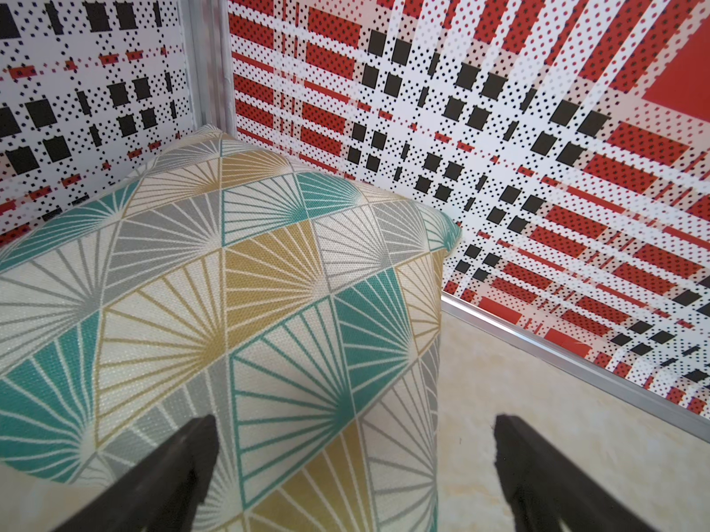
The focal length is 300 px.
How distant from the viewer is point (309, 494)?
0.157 meters

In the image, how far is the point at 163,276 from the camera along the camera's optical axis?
0.628 feet

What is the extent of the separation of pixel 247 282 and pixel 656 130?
414mm

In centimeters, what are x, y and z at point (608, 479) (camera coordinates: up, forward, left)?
(-23.1, 34.9, -29.3)

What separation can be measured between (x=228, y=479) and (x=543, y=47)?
422mm

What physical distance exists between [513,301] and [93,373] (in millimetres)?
526

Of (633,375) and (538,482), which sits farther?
(633,375)

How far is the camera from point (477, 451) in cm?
33.5

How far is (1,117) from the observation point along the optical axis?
0.259 metres

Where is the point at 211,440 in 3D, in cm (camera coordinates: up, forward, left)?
(-5.4, 9.9, 4.8)

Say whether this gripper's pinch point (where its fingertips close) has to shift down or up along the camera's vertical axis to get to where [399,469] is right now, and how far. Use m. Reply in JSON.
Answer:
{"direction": "down", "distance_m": 0.062}

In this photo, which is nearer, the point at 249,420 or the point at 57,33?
the point at 249,420

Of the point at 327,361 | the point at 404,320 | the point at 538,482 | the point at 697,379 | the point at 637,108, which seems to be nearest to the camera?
the point at 538,482

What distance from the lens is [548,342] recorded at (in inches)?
19.90

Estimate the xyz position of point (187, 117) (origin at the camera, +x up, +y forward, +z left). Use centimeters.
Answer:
(20.8, 44.2, 24.9)

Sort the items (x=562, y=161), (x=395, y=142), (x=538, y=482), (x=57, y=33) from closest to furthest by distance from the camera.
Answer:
(x=538, y=482) → (x=57, y=33) → (x=562, y=161) → (x=395, y=142)

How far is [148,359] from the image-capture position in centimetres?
16.6

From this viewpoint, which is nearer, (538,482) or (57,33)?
(538,482)

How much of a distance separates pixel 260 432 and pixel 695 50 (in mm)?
445

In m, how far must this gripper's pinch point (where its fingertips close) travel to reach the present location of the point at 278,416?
0.085

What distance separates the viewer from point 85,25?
0.939ft

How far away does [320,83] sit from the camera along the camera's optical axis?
0.399m

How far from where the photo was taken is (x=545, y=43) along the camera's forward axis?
294mm

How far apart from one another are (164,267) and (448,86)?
34.2 cm

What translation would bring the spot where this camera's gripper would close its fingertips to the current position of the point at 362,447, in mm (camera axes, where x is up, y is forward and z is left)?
(-47, 75, -5)

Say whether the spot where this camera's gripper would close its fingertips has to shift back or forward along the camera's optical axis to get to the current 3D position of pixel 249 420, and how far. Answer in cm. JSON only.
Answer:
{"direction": "forward", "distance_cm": 6.6}

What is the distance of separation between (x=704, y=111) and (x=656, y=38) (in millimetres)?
83
